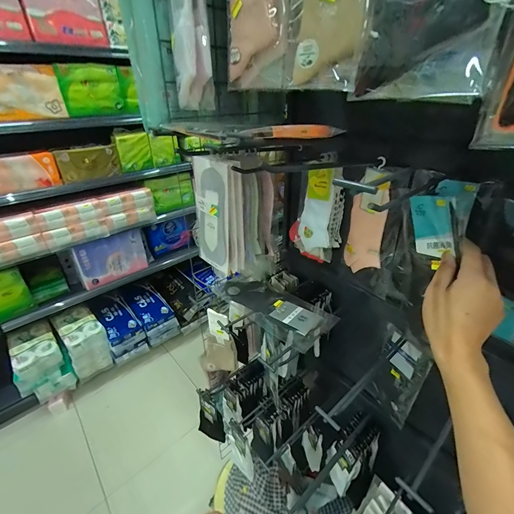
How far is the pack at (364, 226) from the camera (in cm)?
56.1
